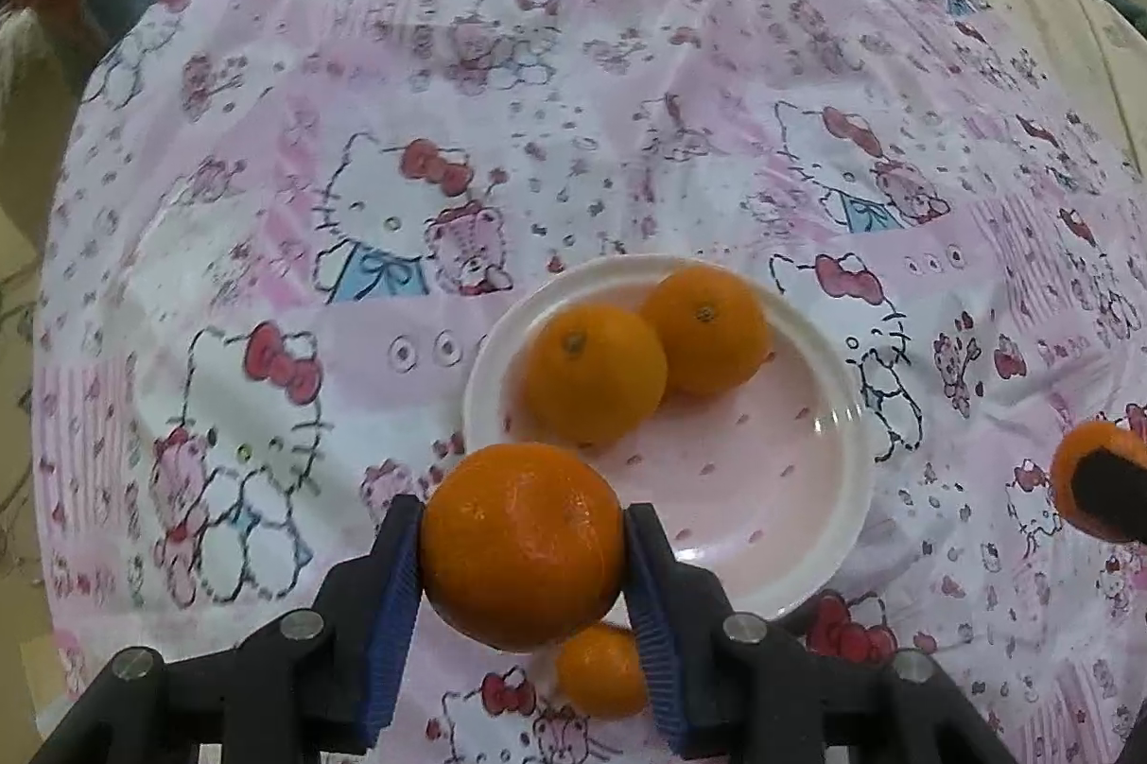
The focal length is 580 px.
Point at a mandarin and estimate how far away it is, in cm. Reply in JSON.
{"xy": [519, 546], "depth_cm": 9.7}
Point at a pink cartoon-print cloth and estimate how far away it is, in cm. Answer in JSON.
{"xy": [420, 97], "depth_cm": 37.3}
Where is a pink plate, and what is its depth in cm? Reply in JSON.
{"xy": [755, 481], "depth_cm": 26.6}
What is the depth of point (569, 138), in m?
0.348
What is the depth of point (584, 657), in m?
0.202
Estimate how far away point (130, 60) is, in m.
0.296
